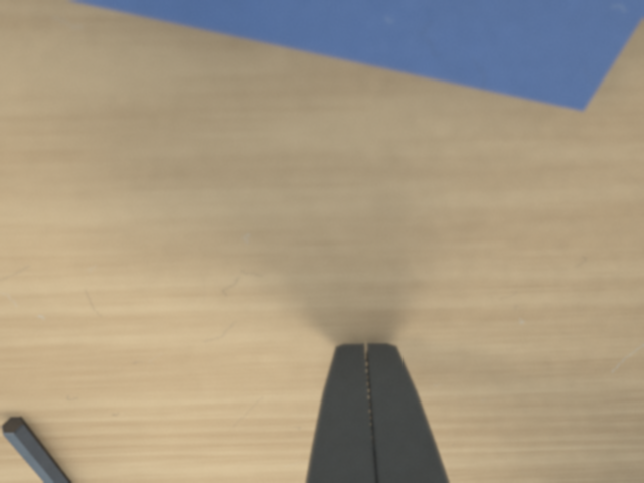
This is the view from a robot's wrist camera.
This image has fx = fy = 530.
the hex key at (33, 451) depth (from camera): 165 mm.
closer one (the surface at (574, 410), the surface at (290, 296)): The surface at (290, 296).
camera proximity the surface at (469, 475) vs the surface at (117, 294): The surface at (117, 294).
